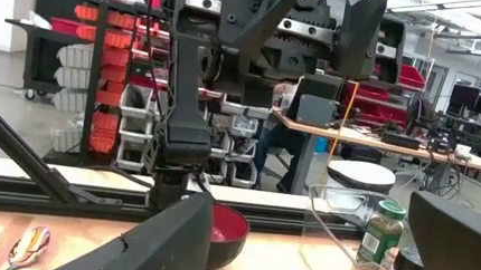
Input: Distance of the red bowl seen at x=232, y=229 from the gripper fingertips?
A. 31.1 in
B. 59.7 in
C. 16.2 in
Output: C. 16.2 in
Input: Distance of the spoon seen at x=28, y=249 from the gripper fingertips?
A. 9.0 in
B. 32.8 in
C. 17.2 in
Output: C. 17.2 in
